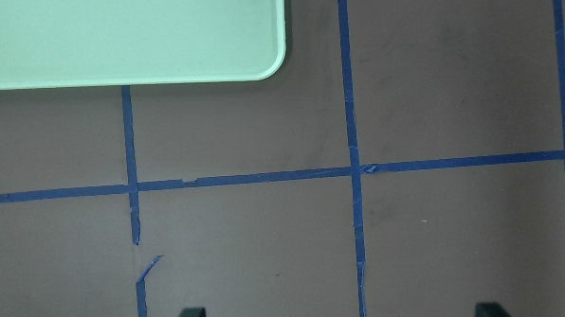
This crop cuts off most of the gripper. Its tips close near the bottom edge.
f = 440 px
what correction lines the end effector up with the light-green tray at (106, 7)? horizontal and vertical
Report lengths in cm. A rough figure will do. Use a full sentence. Pointing the fingers straight at the light-green tray calls for a shift of 23 cm to the left and 19 cm up.
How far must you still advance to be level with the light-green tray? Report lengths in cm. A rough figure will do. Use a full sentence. For the fingertips to be even with the light-green tray, the arm must advance 33 cm.
